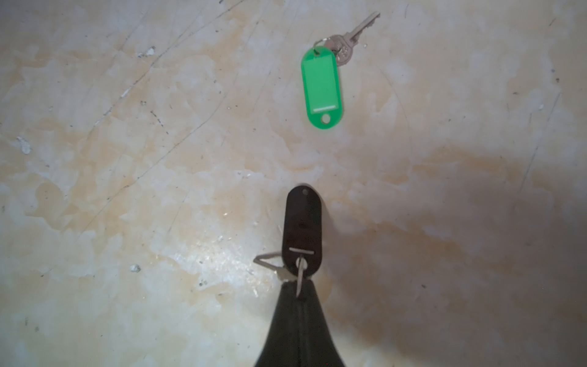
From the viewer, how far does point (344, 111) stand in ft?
0.436

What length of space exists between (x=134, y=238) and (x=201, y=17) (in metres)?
0.153

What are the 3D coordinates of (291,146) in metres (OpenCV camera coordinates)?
(-0.003, -0.021, 0.135)

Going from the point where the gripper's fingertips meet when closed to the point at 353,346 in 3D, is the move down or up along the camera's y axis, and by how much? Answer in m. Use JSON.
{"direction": "down", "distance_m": 0.043}

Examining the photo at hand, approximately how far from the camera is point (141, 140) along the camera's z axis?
14.6 centimetres

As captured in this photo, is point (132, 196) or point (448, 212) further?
point (132, 196)

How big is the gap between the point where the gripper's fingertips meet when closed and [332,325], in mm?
50

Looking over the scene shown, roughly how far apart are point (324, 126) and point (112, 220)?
15.9 cm

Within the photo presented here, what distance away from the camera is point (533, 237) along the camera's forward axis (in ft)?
0.386

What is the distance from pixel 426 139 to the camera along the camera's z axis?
127mm

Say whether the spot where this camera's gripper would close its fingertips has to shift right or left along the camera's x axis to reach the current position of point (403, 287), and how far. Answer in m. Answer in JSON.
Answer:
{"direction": "right", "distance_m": 0.064}

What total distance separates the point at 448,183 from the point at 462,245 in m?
0.035

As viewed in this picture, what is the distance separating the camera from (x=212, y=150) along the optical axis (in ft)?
0.460

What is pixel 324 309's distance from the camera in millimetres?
127

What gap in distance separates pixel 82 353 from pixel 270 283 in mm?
139

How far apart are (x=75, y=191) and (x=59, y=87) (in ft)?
0.250

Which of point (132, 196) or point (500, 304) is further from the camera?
point (132, 196)

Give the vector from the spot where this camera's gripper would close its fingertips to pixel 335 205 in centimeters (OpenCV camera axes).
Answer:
(2.5, -3.6, 3.5)

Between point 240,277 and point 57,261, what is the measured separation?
136 millimetres

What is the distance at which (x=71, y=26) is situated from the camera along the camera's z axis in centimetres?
15.8

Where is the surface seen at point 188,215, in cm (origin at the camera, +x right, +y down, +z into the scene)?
(-7.3, 2.2, 13.9)

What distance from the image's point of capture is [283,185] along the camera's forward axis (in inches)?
5.28

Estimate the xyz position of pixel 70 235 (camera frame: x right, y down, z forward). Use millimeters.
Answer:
(-162, 37, 147)

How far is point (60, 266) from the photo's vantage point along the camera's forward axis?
5.77 inches
